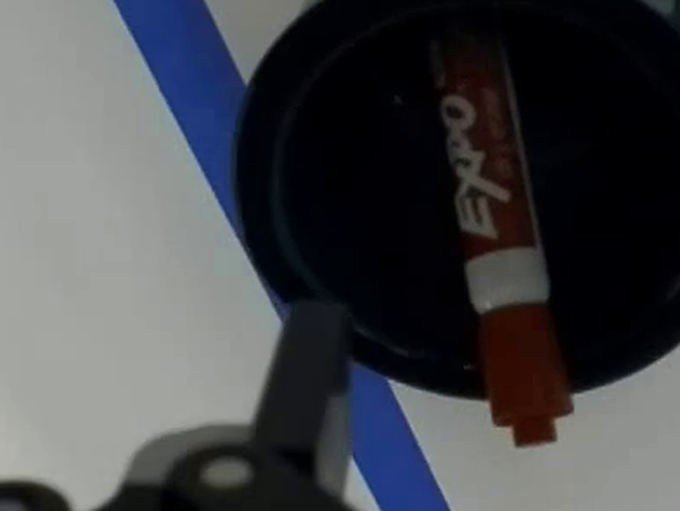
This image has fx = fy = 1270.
How big is the depth gap between the marker at pixel (506, 248) and pixel (239, 506)? Use millimeters.

148 millimetres

So how far away from us is pixel (333, 316) in this picture? Use millimeters.

151 millimetres

Next, the distance between the marker at pixel (506, 248) and pixel (436, 451). Use millimeters.

164 millimetres

Pixel (462, 134) — depth? Use millimeters.

267 millimetres

what's the real distance pixel (121, 331) to pixel (239, 506)
Use millimeters.

300 millimetres

What's the distance from my viewpoint to pixel (42, 269)? Use millimeters.

396 millimetres

How far is pixel (436, 451) from me, looking through this camera? Use millimeters.

410 millimetres

